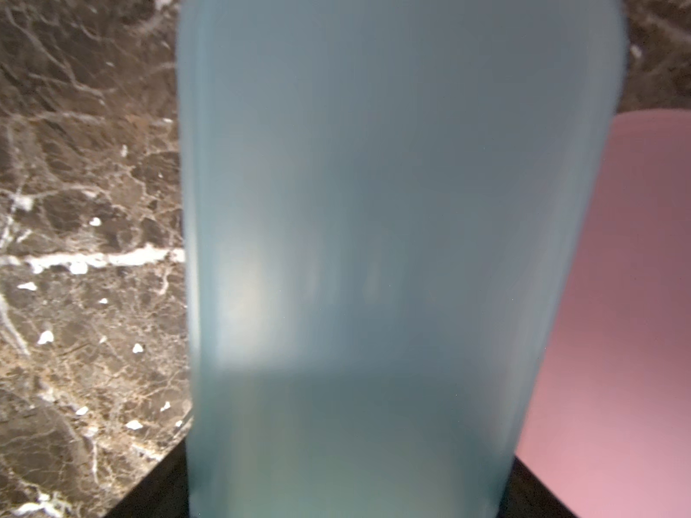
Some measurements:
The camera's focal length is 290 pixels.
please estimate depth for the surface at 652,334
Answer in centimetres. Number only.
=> 10.8
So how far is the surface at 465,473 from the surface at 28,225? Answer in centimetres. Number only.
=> 19.4
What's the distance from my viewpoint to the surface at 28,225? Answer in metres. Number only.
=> 0.124
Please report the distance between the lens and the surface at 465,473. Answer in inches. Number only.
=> 3.3
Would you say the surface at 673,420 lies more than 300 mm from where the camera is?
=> No.
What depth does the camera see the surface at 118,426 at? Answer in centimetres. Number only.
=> 12.8
